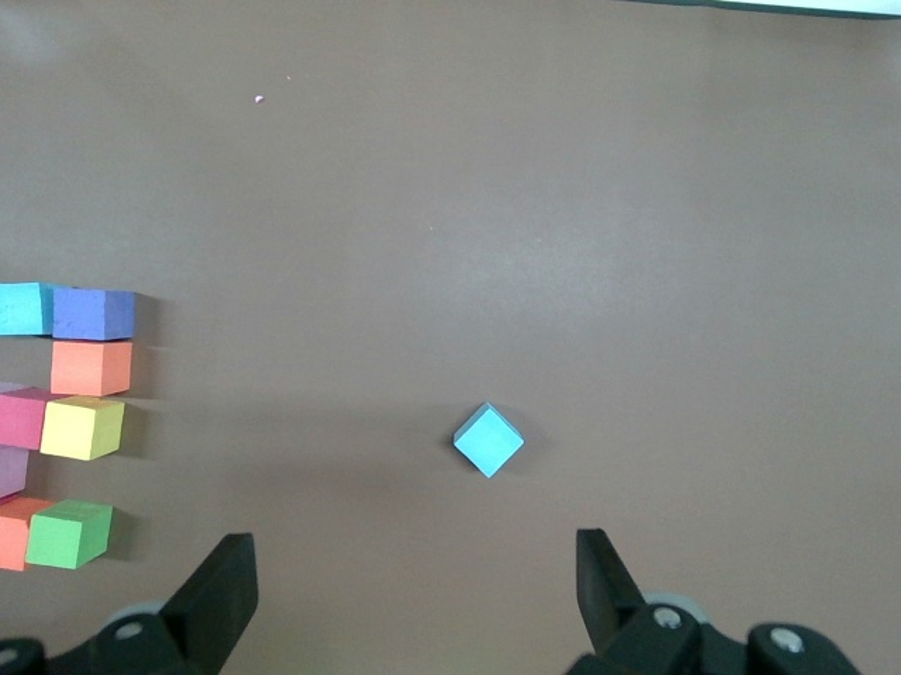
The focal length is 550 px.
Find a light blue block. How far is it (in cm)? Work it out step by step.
Pixel: (26, 303)
Opposite edges: (28, 283), (28, 335)
Apparent size = 335 − 283 = 52 px
Real size ≈ 6.1 cm
Depth = focal length × real size ÷ apparent size = 550 × 6.1 ÷ 52 = 64.5 cm
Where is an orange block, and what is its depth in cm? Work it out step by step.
Pixel: (89, 369)
Opposite edges: (90, 395), (92, 342)
Apparent size = √((92 − 90)² + (395 − 342)²) = 53 px
Real size ≈ 6.4 cm
Depth = focal length × real size ÷ apparent size = 550 × 6.4 ÷ 53 = 66.4 cm
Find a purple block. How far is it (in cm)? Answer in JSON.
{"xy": [14, 457], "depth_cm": 67.1}
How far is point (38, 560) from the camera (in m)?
0.646
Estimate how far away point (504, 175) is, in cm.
68.6
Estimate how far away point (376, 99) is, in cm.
68.2
